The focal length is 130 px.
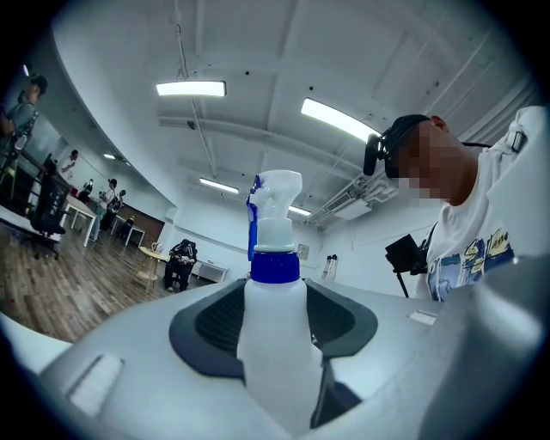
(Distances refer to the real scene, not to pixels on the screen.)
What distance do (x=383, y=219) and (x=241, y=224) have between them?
13.454ft

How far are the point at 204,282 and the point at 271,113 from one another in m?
4.698

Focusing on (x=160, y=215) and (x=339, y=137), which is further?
(x=160, y=215)

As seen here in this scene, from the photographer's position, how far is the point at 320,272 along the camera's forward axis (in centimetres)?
406.2

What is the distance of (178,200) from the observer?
4085 millimetres

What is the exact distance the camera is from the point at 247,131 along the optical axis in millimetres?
2313

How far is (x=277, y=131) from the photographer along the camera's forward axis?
227.9cm

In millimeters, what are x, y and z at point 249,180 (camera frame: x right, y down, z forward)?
(-755, -1129, 3801)

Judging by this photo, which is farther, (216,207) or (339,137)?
(216,207)

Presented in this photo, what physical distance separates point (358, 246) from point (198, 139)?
15.739 feet

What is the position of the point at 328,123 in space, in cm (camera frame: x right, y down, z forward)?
(61.4, -106.9, 122.3)

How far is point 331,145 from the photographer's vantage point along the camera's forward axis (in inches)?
87.53

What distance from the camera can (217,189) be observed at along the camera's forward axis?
4.290 m

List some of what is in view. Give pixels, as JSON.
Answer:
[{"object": "spray bottle", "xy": [275, 267]}]

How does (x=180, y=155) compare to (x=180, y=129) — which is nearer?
(x=180, y=129)

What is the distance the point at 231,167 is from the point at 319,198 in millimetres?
2694

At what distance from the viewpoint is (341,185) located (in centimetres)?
293.6

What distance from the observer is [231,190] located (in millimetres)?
3405
